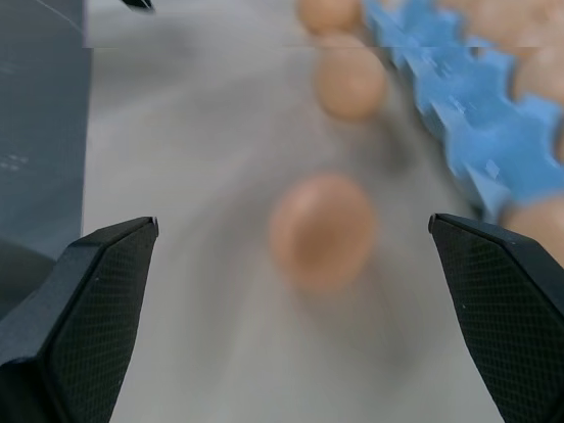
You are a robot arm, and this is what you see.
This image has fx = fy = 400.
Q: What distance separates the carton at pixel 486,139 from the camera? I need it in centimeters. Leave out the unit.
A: 20
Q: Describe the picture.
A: A blurry view between two black gripper fingers shows brown egg-like objects on a pale surface, with more of them around a blue, bumpy carton at the upper right.
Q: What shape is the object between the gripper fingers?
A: It is rounded, like an egg.
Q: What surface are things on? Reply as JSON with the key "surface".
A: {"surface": "plain light grey surface"}
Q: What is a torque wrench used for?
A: Tightening bolts to a set torque
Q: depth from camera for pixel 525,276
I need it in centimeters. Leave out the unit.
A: 7
